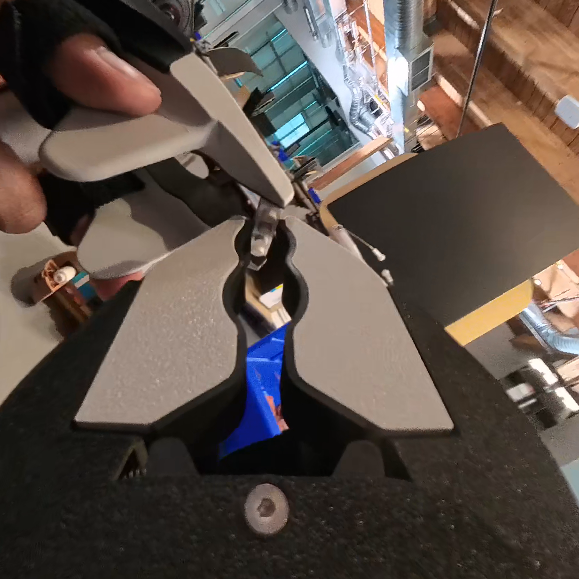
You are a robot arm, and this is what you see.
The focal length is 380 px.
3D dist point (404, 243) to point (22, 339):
23.5 inches
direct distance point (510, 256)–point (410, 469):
27.8 inches
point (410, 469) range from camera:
2.5 inches
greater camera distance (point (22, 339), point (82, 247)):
point (22, 339)
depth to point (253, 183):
4.7 inches
